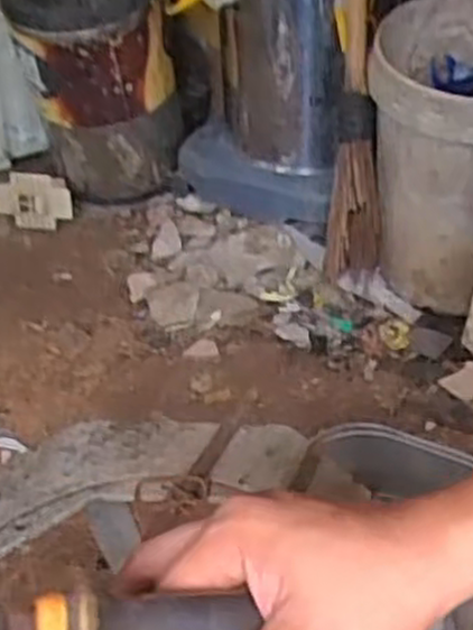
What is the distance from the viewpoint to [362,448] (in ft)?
3.116

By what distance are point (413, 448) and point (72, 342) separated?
2.062 ft

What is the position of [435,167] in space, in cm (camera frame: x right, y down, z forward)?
(27.5, -19.9, 121.8)

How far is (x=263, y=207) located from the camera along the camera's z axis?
1527mm

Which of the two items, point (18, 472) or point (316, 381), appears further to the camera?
point (316, 381)

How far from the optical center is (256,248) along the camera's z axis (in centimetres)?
151.7

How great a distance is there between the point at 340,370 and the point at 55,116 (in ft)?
2.302

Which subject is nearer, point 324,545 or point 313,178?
point 324,545

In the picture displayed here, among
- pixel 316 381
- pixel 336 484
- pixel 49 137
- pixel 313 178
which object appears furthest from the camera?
pixel 49 137

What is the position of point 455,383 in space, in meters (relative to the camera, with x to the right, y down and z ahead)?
(0.301, 0.094, 1.174)

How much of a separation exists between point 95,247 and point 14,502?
1.022 m

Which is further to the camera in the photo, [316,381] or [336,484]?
[316,381]

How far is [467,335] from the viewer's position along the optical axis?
1212 mm

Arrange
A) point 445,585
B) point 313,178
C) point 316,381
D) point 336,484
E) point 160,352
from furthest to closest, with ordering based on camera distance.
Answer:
1. point 313,178
2. point 160,352
3. point 316,381
4. point 336,484
5. point 445,585

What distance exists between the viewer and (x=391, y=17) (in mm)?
1370

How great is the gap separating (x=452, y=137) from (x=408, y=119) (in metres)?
0.070

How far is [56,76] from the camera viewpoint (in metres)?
1.543

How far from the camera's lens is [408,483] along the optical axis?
96.8cm

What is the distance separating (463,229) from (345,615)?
1060mm

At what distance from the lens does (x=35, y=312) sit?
1.436m

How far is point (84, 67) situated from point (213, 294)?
426 mm

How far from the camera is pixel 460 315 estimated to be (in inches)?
55.25

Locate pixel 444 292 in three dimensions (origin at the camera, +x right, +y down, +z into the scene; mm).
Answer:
(333, -36, 1390)
